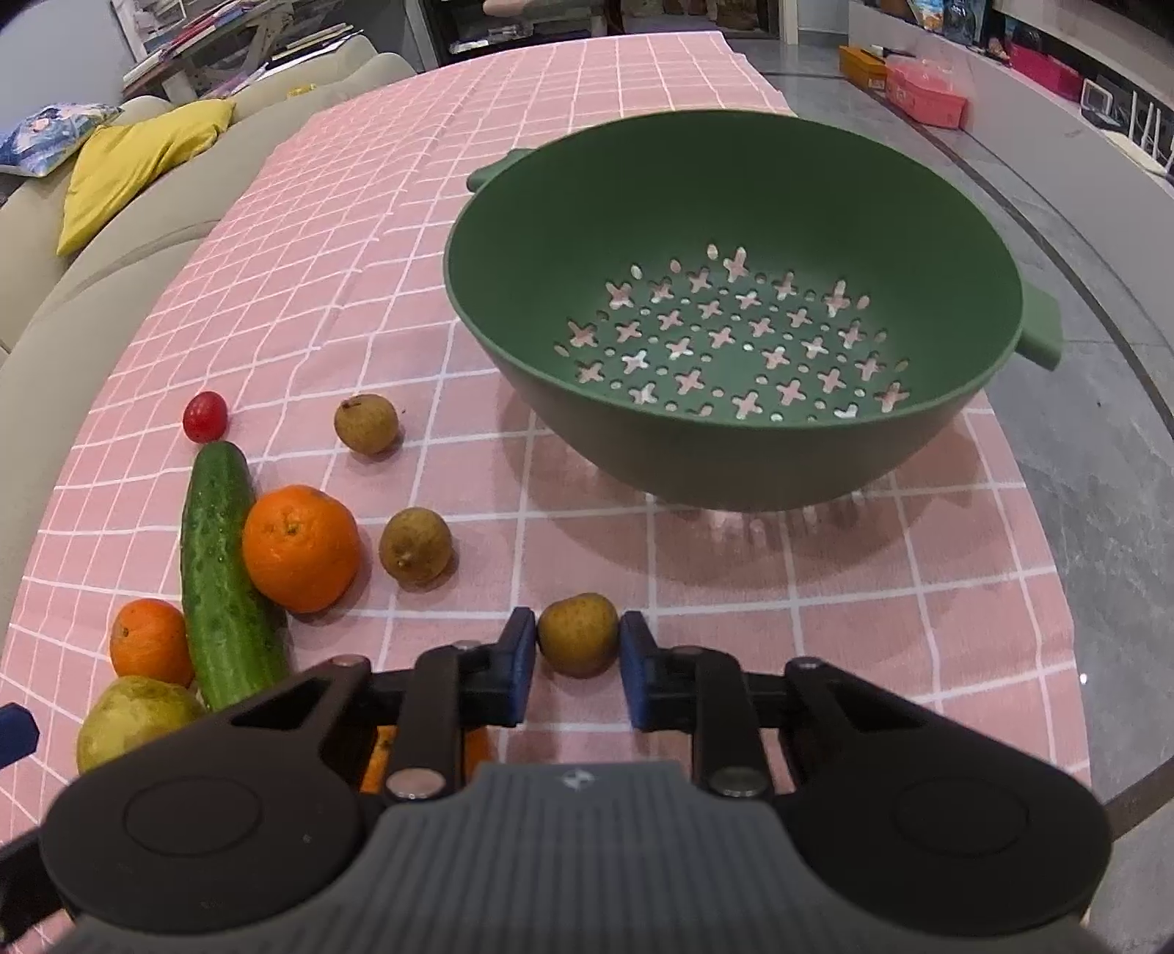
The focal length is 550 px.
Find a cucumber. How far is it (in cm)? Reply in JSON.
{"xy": [221, 557], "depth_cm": 17.9}
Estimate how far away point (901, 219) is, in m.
0.185
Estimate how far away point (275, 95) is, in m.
0.951
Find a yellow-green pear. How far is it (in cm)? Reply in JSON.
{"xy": [134, 716], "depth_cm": 12.5}
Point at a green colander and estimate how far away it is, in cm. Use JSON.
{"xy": [734, 470], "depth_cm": 13.2}
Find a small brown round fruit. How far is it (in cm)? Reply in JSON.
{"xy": [579, 632], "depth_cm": 13.8}
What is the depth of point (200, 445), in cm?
26.8
